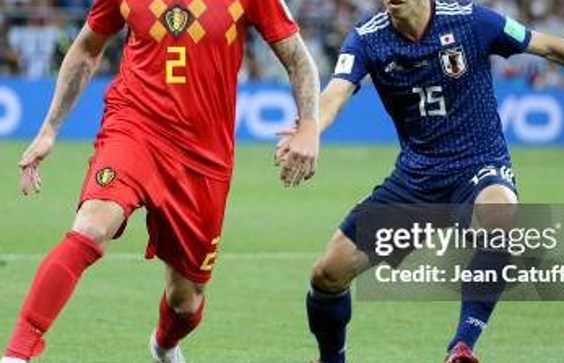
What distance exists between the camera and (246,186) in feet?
134

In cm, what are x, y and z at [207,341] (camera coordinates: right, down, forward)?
(-41, 87, 1898)

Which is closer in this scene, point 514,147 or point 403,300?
point 403,300

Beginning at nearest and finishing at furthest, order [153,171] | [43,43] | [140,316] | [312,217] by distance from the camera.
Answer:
[153,171]
[140,316]
[312,217]
[43,43]

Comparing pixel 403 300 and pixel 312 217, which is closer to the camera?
pixel 403 300

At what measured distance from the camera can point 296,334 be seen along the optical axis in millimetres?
19604

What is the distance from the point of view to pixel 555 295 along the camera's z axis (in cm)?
2331

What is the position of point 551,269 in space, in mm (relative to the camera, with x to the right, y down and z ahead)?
(1754, 571, 22609)

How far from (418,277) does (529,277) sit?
2.60m

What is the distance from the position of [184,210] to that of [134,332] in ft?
16.8

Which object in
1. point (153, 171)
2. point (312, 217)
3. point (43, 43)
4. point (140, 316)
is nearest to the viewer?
point (153, 171)

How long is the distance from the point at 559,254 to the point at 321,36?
31.3m

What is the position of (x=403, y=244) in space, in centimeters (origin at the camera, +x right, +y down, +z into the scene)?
(56, 29, 1607)

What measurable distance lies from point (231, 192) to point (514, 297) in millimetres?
16023

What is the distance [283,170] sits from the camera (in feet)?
45.7

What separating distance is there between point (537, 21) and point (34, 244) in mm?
32555

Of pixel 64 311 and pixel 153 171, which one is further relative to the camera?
pixel 64 311

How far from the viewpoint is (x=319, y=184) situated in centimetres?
4132

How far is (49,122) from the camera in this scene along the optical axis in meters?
14.7

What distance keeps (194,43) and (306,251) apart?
1382 centimetres

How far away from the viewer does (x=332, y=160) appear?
162ft

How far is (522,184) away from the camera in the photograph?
133 ft

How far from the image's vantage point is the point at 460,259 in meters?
17.3
